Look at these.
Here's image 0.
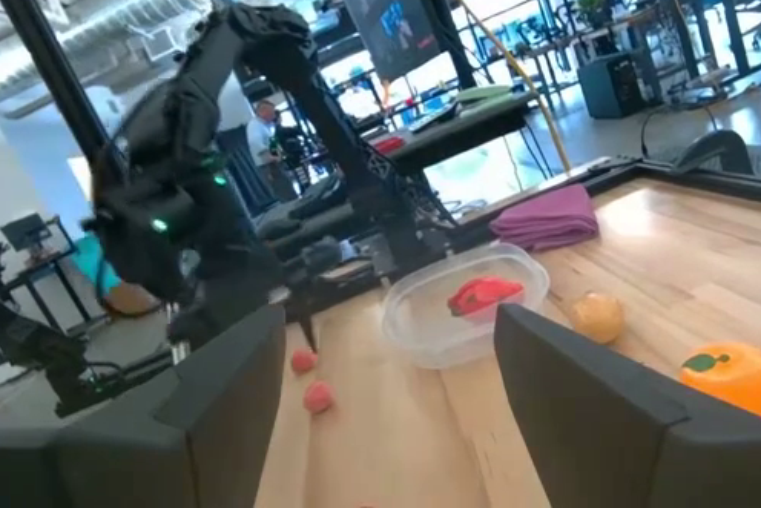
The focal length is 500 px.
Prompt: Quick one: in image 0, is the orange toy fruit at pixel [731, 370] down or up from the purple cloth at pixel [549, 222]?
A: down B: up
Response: A

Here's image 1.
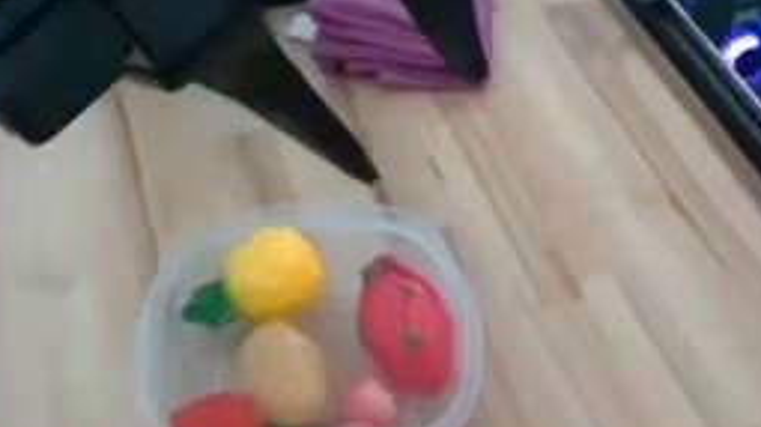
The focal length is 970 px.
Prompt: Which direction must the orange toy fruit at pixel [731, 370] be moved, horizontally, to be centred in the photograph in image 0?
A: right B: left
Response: B

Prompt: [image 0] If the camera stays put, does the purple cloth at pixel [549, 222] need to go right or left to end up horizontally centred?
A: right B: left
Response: B

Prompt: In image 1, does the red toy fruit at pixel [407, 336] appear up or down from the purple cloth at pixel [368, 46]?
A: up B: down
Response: B

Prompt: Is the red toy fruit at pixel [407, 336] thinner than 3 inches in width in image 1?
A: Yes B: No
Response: A

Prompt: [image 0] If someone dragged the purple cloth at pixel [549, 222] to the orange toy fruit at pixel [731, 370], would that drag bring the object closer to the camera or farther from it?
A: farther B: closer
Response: B

